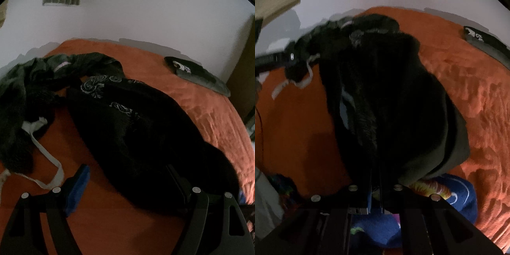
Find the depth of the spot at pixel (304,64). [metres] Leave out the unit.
0.334

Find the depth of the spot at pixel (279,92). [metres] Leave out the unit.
0.340

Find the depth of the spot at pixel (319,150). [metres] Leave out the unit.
0.235

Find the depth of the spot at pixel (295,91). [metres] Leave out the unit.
0.326

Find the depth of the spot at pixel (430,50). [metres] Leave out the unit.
0.371

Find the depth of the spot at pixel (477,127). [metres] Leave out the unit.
0.241

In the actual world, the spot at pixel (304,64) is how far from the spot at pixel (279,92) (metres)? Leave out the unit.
0.160

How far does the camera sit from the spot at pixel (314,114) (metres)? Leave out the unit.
0.280

